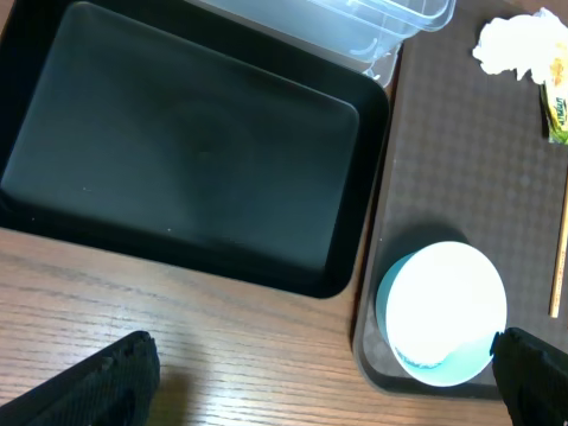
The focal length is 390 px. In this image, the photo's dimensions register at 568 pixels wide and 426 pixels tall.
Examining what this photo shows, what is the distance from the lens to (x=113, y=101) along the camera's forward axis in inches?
12.12

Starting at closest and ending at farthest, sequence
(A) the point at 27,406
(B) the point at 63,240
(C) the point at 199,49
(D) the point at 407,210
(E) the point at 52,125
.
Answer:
(A) the point at 27,406, (B) the point at 63,240, (E) the point at 52,125, (C) the point at 199,49, (D) the point at 407,210

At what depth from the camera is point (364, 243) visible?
0.344 meters

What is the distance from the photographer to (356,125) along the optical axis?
1.149 ft

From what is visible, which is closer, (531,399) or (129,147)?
(531,399)

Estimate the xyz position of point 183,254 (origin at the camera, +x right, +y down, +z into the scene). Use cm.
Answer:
(-7.8, 3.3, 31.2)

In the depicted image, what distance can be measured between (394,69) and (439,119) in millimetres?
68

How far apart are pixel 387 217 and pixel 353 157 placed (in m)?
0.064

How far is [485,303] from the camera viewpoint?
329mm

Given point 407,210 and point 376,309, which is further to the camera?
point 407,210

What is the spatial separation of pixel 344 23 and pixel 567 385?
292 millimetres

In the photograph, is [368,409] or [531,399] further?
[368,409]

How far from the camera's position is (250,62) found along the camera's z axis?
33.0 centimetres

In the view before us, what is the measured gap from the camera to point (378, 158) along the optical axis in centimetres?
32.6

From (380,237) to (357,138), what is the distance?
0.094 m

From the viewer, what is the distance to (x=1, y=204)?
28.7 cm

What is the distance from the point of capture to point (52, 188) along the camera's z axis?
295mm

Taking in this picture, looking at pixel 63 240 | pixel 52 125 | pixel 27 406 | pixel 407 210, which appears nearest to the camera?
pixel 27 406

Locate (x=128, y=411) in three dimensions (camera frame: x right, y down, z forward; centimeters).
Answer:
(-3.4, 4.4, 8.9)

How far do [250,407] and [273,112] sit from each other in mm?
246

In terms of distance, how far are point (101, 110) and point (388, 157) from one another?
0.243 m

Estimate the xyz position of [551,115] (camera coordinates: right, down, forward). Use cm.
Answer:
(29.7, -10.8, 39.6)

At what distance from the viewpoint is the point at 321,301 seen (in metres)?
0.332
